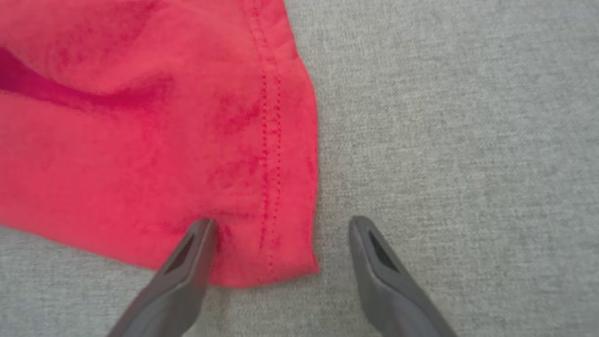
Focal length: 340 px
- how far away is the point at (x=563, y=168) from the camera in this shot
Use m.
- I'd estimate 0.099 meters.
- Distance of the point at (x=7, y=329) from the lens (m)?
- About 0.105 meters.
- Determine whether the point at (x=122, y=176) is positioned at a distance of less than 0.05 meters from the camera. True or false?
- false
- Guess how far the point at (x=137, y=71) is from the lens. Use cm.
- Roughly 13.0 centimeters from the viewpoint.
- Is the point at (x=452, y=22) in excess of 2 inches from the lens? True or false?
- true
